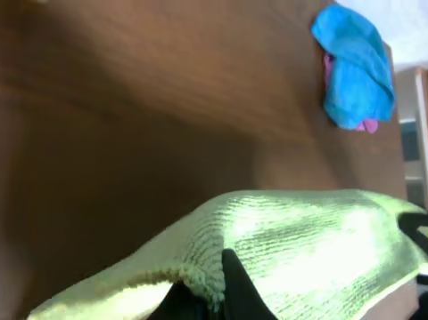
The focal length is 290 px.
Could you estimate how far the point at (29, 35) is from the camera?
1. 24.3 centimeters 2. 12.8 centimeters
1

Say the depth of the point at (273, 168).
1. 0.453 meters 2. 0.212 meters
1

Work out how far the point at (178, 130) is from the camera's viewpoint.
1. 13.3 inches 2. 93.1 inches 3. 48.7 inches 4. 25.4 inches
1

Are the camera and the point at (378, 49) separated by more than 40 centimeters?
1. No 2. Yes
2

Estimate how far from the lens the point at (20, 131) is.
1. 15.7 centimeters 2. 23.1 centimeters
2

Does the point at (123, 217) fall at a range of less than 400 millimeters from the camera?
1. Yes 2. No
1

